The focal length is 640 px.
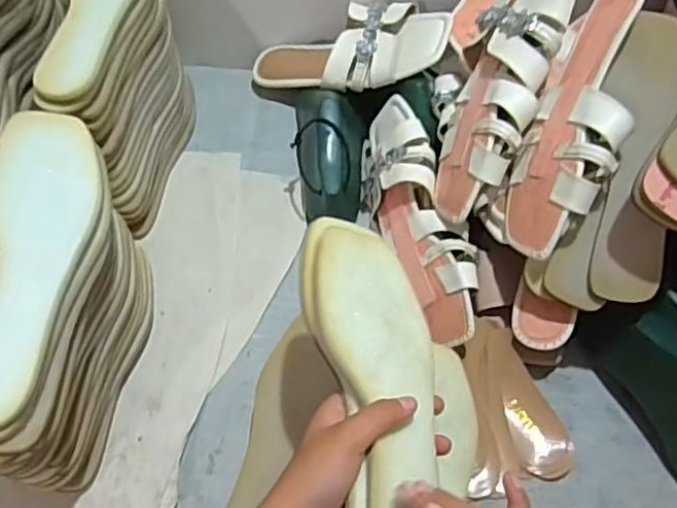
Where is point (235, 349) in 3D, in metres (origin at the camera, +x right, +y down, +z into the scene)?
(-0.103, 0.096, 0.631)

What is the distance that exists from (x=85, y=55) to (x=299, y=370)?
330mm

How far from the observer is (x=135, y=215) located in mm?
669

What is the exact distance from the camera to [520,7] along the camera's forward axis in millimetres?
580

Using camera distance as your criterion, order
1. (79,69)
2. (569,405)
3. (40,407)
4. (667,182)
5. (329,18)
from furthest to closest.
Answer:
1. (329,18)
2. (569,405)
3. (79,69)
4. (667,182)
5. (40,407)

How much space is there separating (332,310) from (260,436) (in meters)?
0.186

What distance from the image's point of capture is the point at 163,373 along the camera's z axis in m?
0.611

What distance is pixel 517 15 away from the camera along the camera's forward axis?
0.580 metres

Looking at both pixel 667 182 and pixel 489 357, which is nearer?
pixel 667 182

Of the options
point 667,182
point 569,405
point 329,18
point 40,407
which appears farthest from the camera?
point 329,18

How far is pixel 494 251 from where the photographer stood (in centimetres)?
63.4

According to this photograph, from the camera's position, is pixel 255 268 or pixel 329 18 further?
pixel 329 18

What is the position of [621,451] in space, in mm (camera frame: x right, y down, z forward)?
(268, 187, 597)

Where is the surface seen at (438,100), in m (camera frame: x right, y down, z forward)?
(0.103, -0.156, 0.678)

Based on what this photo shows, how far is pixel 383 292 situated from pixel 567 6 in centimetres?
30.6

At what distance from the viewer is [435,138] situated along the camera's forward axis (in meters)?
0.665

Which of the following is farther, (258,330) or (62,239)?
(258,330)

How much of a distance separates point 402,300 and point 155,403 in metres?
0.281

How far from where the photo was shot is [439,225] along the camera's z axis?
0.629 meters

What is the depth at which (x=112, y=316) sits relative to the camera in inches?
21.23

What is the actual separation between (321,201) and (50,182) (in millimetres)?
274

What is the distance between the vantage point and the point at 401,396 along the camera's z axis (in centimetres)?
40.2

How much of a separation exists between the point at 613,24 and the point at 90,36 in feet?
1.442
